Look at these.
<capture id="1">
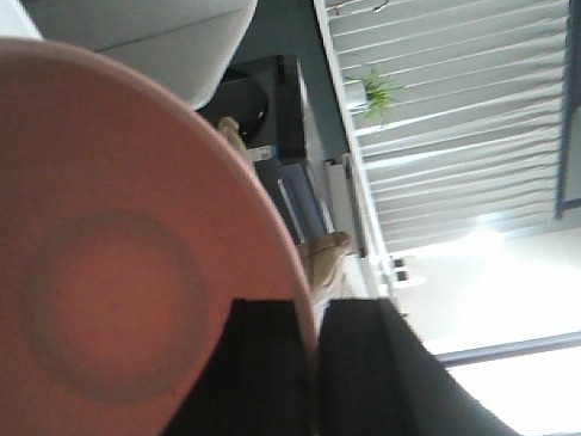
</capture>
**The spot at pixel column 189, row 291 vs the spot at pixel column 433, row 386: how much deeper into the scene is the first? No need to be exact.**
9 cm

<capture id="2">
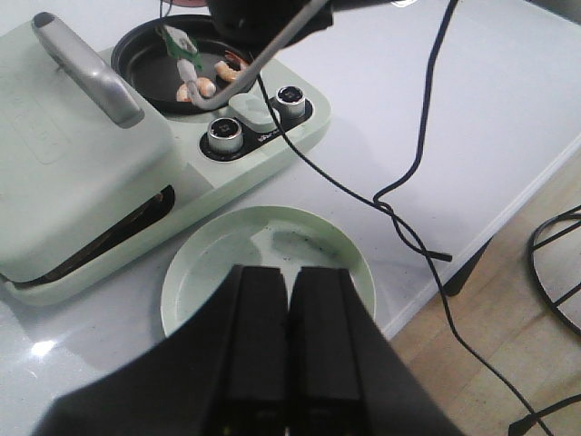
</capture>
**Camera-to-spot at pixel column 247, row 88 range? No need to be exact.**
49 cm

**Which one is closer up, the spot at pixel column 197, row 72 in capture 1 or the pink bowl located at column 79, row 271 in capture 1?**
the pink bowl located at column 79, row 271 in capture 1

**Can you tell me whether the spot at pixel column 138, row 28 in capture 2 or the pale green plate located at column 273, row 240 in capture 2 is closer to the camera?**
the pale green plate located at column 273, row 240 in capture 2

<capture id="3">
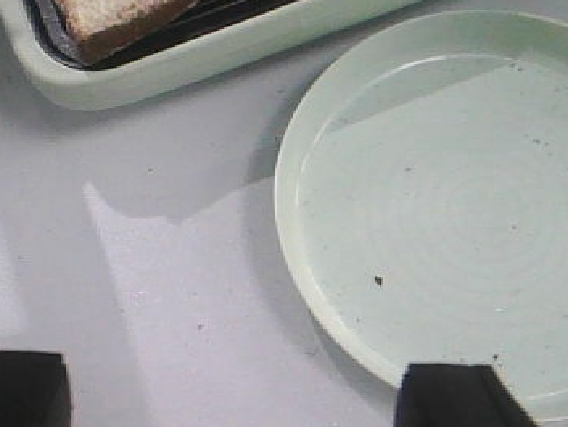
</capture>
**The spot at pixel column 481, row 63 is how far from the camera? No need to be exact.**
38 cm

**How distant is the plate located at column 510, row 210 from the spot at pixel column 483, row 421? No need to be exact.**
26 cm

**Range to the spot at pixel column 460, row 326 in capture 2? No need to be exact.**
127 cm

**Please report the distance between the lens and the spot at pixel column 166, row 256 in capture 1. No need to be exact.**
18 cm

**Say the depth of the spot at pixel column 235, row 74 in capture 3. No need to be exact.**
38 cm

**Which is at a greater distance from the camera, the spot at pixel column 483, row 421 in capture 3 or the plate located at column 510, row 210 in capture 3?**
the plate located at column 510, row 210 in capture 3

